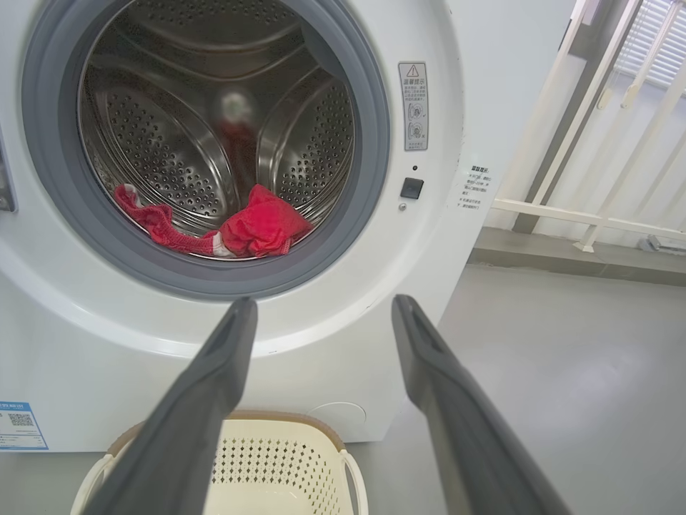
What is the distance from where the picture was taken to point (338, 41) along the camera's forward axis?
28.6cm

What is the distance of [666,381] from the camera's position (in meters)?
0.975

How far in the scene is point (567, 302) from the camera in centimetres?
123.9

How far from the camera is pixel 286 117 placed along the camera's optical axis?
0.633 m

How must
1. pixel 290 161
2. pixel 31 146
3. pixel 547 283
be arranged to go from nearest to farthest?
pixel 31 146 → pixel 290 161 → pixel 547 283

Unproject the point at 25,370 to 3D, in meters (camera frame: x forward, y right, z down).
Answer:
(0.381, -0.375, 0.135)

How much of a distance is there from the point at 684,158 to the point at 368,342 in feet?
6.094

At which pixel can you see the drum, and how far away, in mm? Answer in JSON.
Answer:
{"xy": [187, 144], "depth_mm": 593}

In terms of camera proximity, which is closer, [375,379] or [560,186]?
[375,379]

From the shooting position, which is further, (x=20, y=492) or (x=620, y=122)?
(x=620, y=122)

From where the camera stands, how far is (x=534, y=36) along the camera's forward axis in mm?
307

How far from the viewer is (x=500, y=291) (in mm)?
1203

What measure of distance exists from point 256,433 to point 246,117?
20.36 inches

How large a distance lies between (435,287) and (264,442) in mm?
320

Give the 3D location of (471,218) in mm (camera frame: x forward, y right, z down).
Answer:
(397, 143, -43)

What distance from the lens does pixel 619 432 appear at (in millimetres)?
773

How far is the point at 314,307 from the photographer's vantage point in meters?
0.441

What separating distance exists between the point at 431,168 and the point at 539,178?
4.431 ft
